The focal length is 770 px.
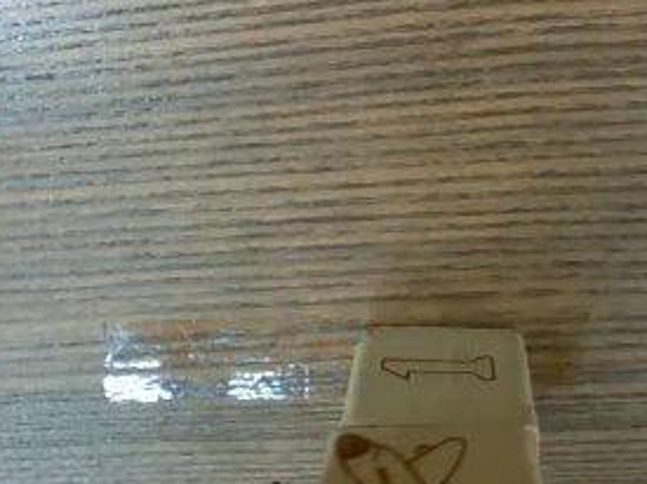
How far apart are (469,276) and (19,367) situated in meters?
0.089

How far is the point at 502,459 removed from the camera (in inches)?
3.92

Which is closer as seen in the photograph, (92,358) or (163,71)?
(163,71)

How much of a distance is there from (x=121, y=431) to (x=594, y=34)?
117 mm

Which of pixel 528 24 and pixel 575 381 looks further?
pixel 575 381

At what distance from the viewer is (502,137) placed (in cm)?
12.5

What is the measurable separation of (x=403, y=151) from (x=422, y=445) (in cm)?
4.9

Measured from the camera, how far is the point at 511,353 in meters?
0.127

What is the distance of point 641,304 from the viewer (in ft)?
0.435

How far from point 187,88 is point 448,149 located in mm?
44

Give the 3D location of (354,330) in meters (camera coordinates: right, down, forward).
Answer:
(0.006, 0.016, 0.142)

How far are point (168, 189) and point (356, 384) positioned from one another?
47 millimetres

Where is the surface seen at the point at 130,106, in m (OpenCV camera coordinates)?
(-0.032, -0.023, 0.132)

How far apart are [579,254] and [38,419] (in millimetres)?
111

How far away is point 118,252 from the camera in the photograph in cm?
14.3

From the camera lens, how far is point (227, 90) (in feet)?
0.422

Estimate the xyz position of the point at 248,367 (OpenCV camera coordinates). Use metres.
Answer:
(-0.014, 0.024, 0.149)

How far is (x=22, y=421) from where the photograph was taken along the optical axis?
160 mm

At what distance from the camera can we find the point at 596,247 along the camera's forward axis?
13.0 centimetres

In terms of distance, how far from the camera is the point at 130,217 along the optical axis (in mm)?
140

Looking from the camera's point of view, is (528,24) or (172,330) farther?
(172,330)
